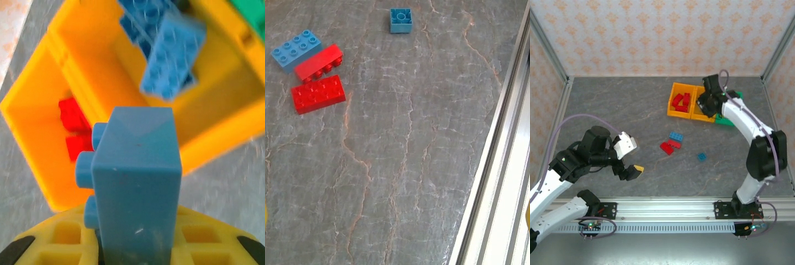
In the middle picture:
(1) Are the gripper fingertips closer than 4 inches to the loose legos near 318,93? Write 1 for yes and 0 for no.
Solution: 0
